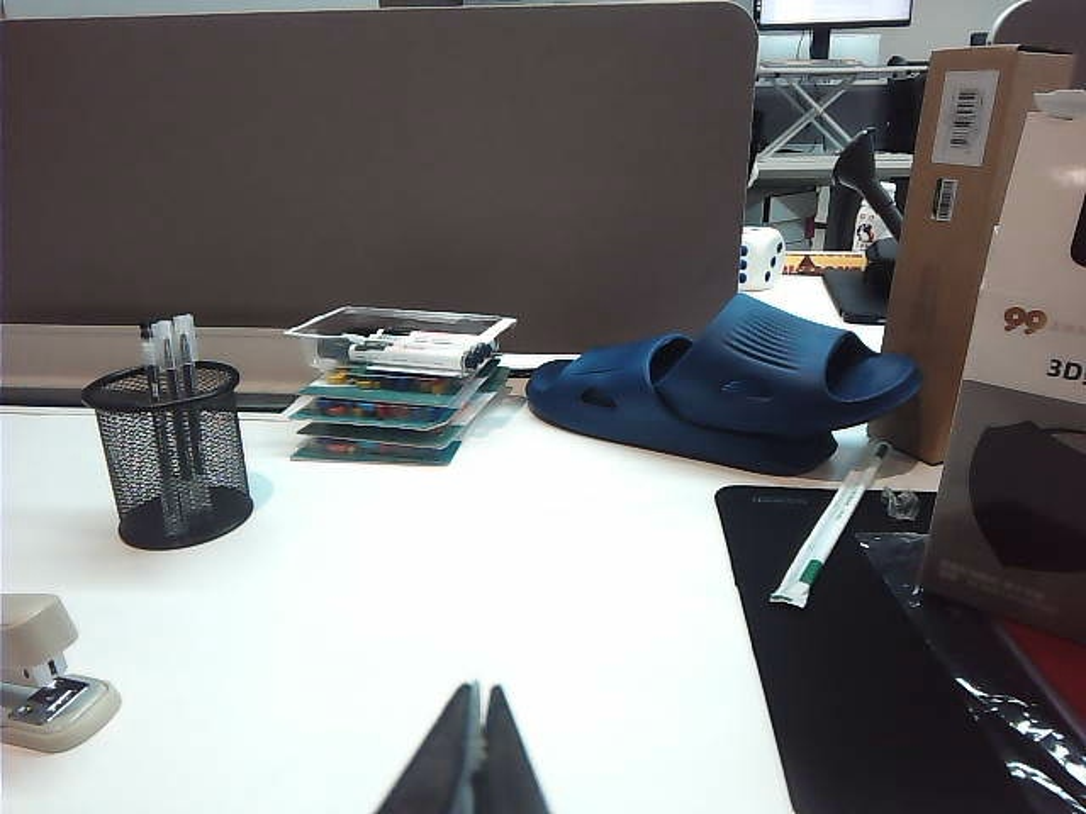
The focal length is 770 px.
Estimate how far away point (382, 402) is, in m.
0.620
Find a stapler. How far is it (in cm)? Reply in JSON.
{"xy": [55, 711], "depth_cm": 34.5}
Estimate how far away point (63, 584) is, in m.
0.453
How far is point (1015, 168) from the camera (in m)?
0.350
